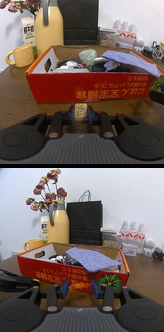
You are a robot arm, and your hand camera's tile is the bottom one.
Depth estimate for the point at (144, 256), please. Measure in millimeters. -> Roughly 549 mm.
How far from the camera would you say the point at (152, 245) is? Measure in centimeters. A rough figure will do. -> I'd estimate 53 cm.
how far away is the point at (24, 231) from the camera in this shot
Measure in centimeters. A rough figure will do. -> It's 92 cm away.
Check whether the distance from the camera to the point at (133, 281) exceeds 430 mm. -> no
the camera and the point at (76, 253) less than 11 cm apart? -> no
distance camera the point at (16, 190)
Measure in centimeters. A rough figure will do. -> The depth is 83 cm.
